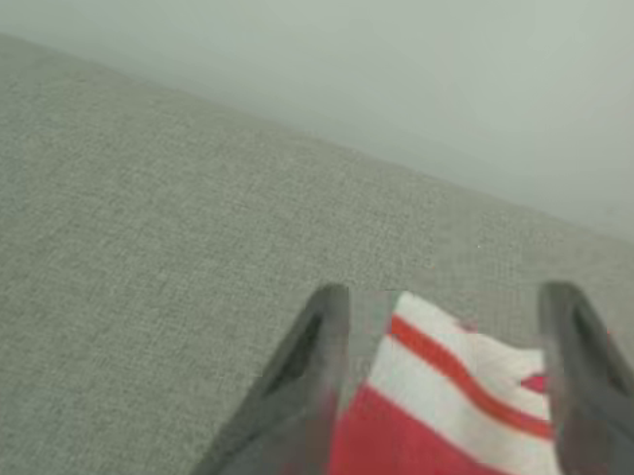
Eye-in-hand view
What's the z-distance of the surface at (82,267) from the camera? A rough figure will do.
Answer: approximately 10 inches
How far does the surface at (24,88) lie from the point of view of this shot? A rough figure will do.
Answer: approximately 13 inches
What's the z-distance of the surface at (283,299) from the camera? A rough figure will do.
Answer: approximately 10 inches
Judge whether the surface at (626,3) lies more than 10 inches away from the camera.
Answer: yes
